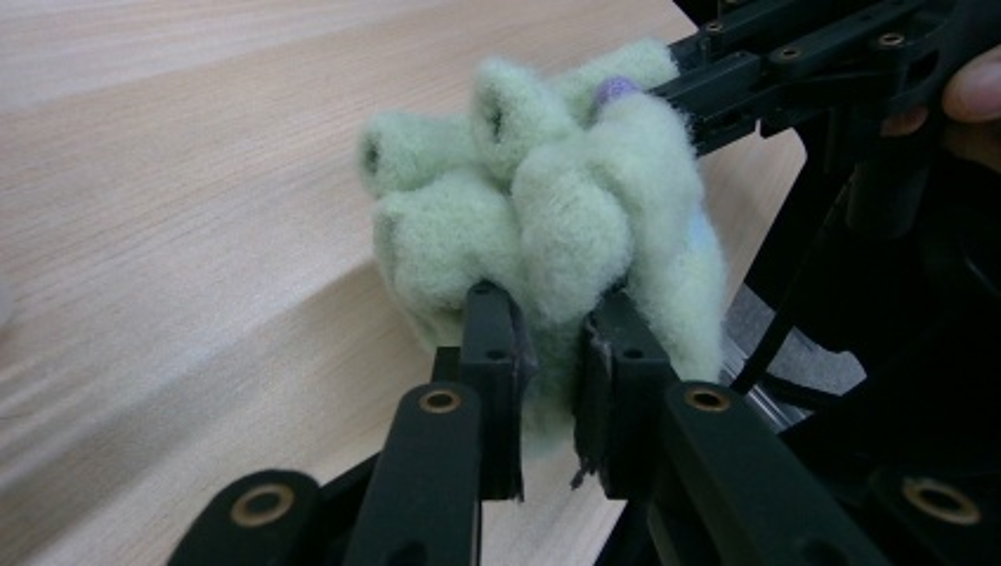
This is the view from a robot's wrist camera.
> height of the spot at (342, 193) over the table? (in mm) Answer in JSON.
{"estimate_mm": 0}
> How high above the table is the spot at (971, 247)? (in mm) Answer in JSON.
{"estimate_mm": 61}
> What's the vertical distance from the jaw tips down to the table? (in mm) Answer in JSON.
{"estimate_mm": 49}
